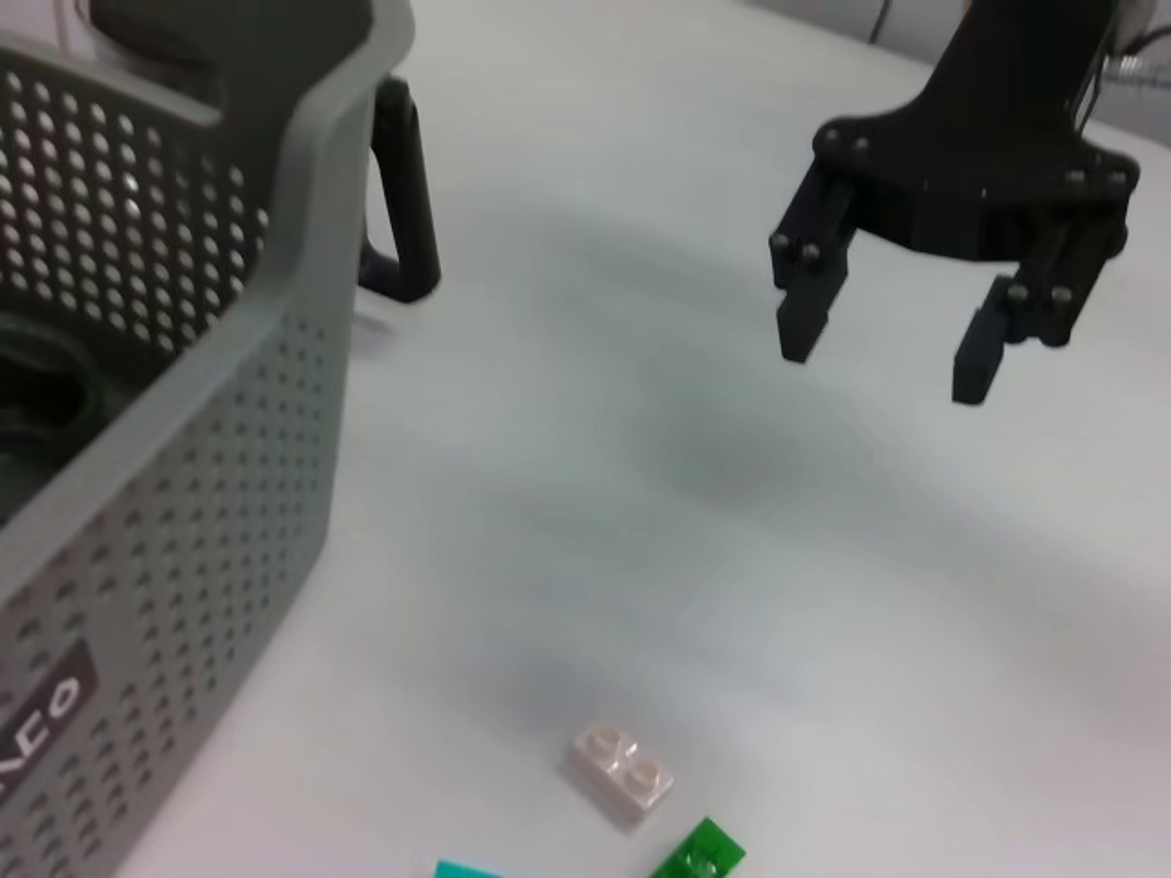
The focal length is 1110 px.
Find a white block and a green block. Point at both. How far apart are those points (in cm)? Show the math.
White block: at (628, 776), depth ≈ 34.4 cm
Green block: at (709, 849), depth ≈ 33.2 cm
Difference in the image plane ≈ 2.9 cm
Depth difference = 34.4 - 33.2 = 1.2 cm
Distance = √(difference in the image plane² + depth difference²) = √(2.9² + 1.2²) = 3.1 cm
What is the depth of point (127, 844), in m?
0.294
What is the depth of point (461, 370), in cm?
47.3
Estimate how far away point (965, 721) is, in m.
0.395
